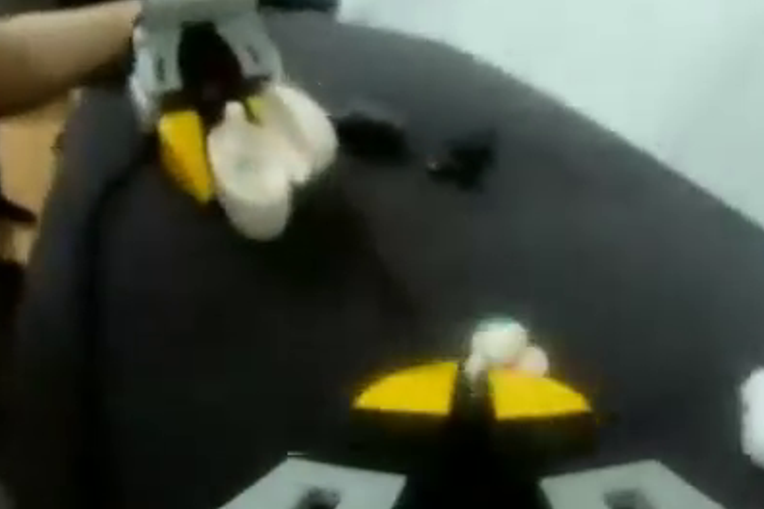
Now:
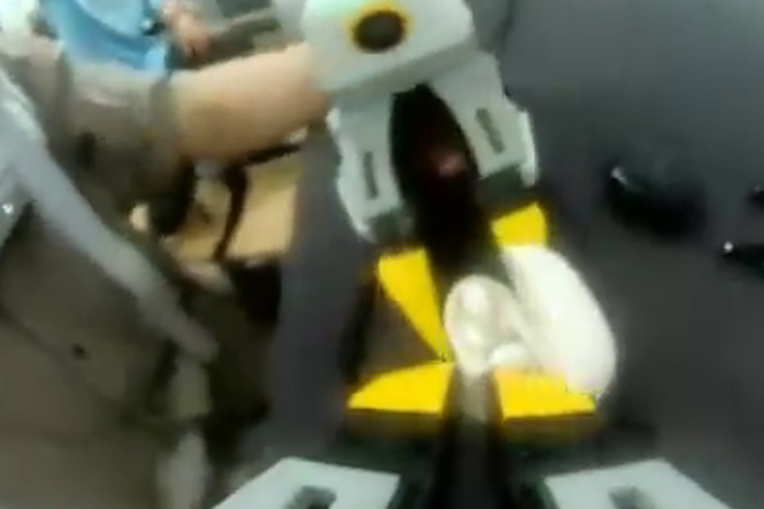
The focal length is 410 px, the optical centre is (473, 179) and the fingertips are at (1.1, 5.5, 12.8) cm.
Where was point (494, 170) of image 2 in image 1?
[253, 74]
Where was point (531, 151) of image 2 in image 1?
[279, 69]
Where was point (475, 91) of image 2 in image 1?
[246, 32]
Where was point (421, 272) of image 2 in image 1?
[193, 123]
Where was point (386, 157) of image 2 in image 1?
[174, 62]
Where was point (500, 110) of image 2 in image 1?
[262, 45]
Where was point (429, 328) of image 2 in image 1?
[191, 158]
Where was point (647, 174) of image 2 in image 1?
[367, 111]
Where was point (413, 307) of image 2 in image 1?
[182, 145]
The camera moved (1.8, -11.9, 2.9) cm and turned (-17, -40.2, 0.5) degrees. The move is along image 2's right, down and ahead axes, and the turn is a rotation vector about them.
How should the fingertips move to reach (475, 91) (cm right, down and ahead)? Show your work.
Same point in image 1: (246, 32)
Lens distortion: too large to triangulate
Estimated depth ≈ 19.4 cm
Right of the camera = (x − centre x) × depth ÷ focal length = (475 − 473) × 19.4 ÷ 410 = 0.1 cm
Down from the camera = (y − centre y) × depth ÷ focal length = (91 − 179) × 19.4 ÷ 410 = -4.2 cm
Offset = (right, down, depth) − fingertips = (0.1, -4.2, 19.4) − (1.1, 5.5, 12.8) = (-1.0, -9.7, 6.6) cm
Between the fingers? no
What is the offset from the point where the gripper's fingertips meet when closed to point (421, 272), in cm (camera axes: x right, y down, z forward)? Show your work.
Same point in image 1: (193, 123)
Lens distortion: large, but it mostly cancels out here
Corrected for the turn = (193, 123) rotated by (17, 40.2, -0.5) degrees = (508, 9)
Parallax in y = 9 − 272 = -263 px
Pixels from centre = 9 − 179 = -170 px
Depth = (focal length × move down − pixels from centre × move ahead) ÷ parallax = (410 × (-11.9) − (-170) × 2.9) ÷ (-263) = (-4879 − (-493)) ÷ (-263) = -4386 ÷ (-263) = 16.7 cm
Right of the camera = (x − centre x) × depth ÷ focal length = (421 − 473) × 16.7 ÷ 410 = -2.1 cm
Down from the camera = (y − centre y) × depth ÷ focal length = (272 − 179) × 16.7 ÷ 410 = 3.8 cm
Offset = (right, down, depth) − fingertips = (-2.1, 3.8, 16.7) − (1.1, 5.5, 12.8) = (-3.2, -1.7, 3.9) cm
Between the fingers? no
